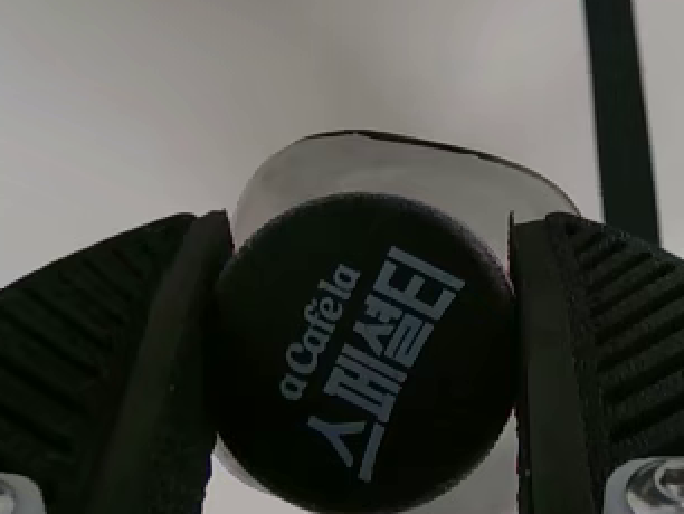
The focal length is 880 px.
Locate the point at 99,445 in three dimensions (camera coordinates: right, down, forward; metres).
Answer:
(-0.021, 0.016, 0.081)

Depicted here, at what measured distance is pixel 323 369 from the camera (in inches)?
4.01

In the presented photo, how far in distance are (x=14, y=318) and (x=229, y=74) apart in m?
0.232

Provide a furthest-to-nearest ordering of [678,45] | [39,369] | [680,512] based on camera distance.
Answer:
[678,45], [39,369], [680,512]

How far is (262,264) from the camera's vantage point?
104 mm

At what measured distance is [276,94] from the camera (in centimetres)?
31.5

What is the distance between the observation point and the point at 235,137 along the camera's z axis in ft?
1.034

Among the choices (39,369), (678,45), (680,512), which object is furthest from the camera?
(678,45)

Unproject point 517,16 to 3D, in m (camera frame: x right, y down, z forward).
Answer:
(0.063, -0.087, 0.307)

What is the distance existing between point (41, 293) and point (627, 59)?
0.831 feet

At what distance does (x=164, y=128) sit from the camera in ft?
1.044

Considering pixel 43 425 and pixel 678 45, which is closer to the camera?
pixel 43 425

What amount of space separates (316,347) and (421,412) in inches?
0.55

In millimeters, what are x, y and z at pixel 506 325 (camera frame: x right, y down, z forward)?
(19, 8, 99)

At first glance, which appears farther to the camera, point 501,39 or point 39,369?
point 501,39

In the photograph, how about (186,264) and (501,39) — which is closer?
(186,264)

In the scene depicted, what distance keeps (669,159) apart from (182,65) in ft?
0.581

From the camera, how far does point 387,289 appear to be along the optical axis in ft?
0.328

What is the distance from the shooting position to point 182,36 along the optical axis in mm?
320

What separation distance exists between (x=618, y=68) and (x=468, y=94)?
0.055 meters

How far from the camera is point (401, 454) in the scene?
0.331 ft

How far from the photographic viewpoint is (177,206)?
1.032ft
